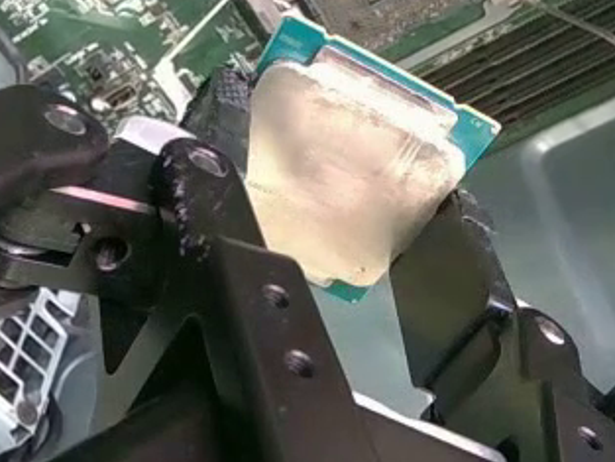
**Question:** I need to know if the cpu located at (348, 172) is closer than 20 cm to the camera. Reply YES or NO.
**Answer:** YES

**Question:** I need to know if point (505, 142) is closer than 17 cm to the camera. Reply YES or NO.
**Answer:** NO

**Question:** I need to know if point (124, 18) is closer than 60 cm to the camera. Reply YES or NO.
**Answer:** YES

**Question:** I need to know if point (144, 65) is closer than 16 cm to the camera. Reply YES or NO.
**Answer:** NO

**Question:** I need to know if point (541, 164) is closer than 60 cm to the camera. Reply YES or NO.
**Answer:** YES

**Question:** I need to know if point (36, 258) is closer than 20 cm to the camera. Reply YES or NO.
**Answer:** YES

